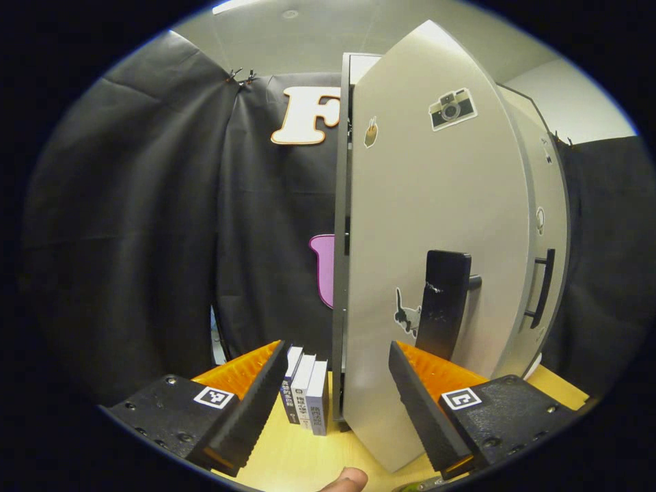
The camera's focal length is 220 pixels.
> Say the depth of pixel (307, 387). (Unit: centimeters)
Roughly 39.2 cm.
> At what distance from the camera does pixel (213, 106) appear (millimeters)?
It's roughly 529 mm from the lens.
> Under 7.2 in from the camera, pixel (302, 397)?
no
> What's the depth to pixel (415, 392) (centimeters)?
Close to 7.5 cm.
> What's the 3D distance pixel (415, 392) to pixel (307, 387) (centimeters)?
Around 43.3 cm.
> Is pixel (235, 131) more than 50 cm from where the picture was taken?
yes
